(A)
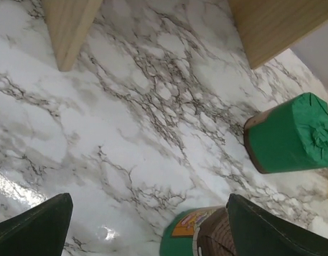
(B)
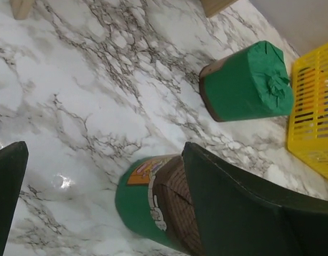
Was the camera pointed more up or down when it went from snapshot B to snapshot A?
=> Up.
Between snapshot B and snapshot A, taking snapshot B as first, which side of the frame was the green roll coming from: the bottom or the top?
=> The top.
